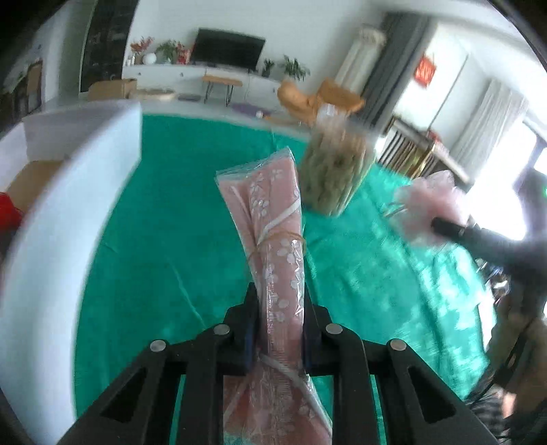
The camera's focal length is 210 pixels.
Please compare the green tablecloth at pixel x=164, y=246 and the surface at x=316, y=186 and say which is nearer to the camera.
the green tablecloth at pixel x=164, y=246
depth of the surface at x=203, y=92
198.7 centimeters
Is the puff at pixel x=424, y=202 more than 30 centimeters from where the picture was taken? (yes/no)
no
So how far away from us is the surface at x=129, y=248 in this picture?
19.0 centimeters
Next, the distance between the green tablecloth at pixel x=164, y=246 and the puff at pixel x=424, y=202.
31.1 centimeters
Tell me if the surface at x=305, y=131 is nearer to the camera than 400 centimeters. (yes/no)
yes
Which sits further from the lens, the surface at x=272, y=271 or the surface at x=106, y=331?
the surface at x=106, y=331
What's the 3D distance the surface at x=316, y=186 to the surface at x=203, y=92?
249.9 centimeters
